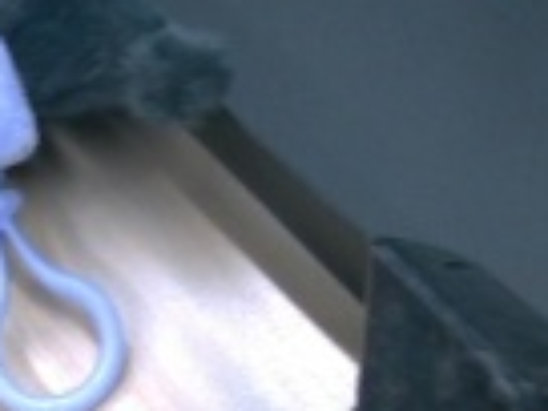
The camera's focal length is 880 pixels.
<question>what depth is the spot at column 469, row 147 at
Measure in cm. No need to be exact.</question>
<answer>18 cm.</answer>
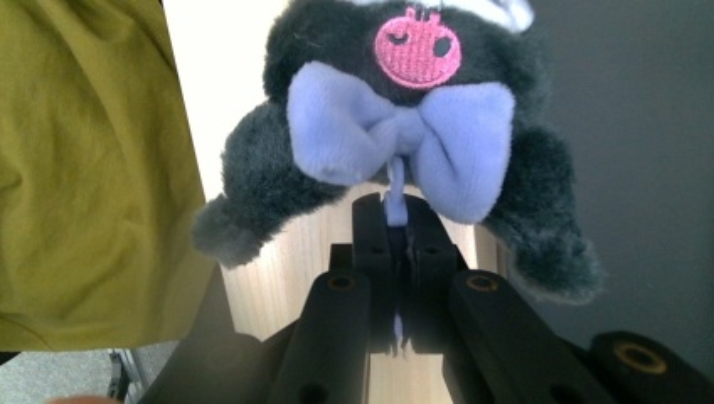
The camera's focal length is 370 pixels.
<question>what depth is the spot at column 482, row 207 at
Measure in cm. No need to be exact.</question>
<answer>7 cm.</answer>
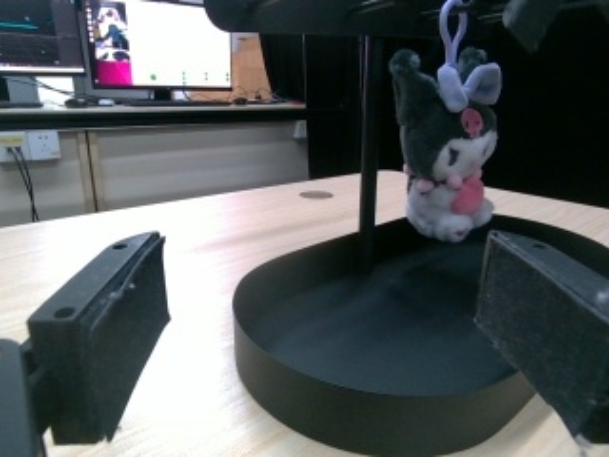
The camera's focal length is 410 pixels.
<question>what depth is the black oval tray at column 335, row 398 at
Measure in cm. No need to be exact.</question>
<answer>16 cm.</answer>
